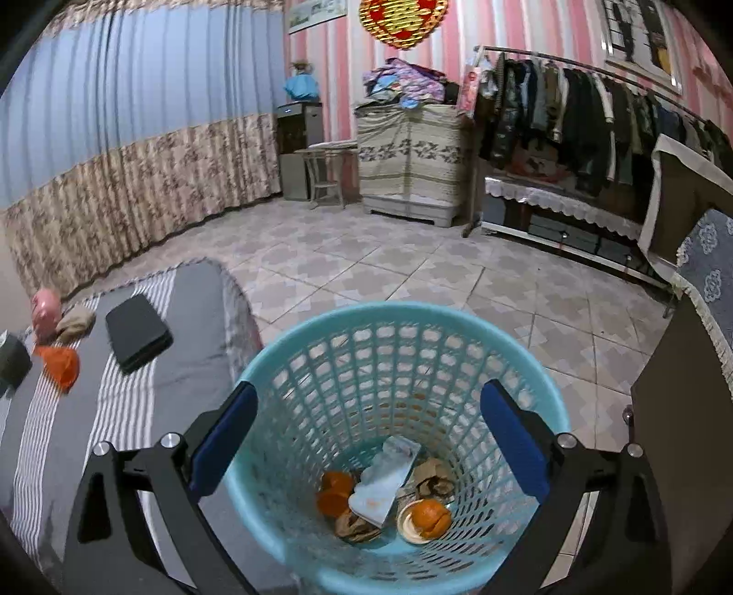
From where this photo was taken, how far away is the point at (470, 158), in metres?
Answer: Maybe 1.721 metres.
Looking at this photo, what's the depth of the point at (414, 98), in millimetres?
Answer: The point at (414, 98) sits about 1443 millimetres away.
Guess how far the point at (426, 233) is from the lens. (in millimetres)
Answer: Depth: 1774 millimetres.
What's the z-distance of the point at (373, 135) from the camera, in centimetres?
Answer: It's about 176.2 centimetres away.
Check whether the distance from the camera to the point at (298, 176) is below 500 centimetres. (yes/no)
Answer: Yes
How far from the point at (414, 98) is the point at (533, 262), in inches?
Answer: My estimate is 49.5 inches.
